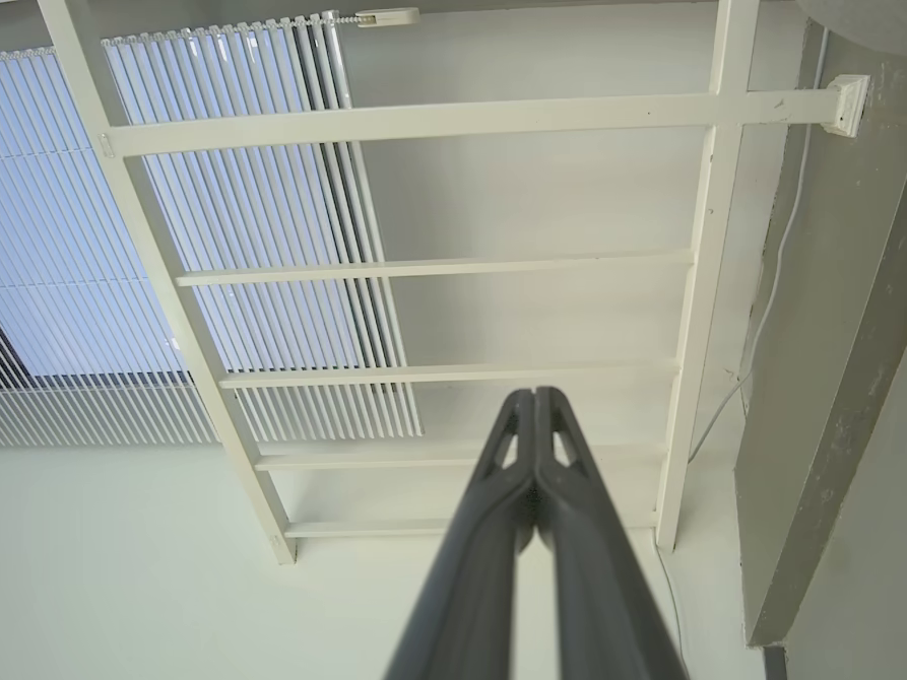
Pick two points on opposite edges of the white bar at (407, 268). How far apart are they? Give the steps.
True size ≈ 83.0 cm
Opposite edges: (176, 279), (693, 256)
Size in the image = √((693 − 176)² + (279 − 256)²) = 518 px
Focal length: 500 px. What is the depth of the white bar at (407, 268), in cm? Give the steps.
Depth = focal length × true size ÷ size in the image = 500 × 83.0 ÷ 518 = 80.1 cm
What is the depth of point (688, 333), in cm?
80.3
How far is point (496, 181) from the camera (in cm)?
94.1
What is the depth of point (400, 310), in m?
1.084
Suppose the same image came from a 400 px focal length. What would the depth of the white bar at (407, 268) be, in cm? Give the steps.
Depth = focal length × true size ÷ size in the image = 400 × 83.0 ÷ 518 = 64.1 cm
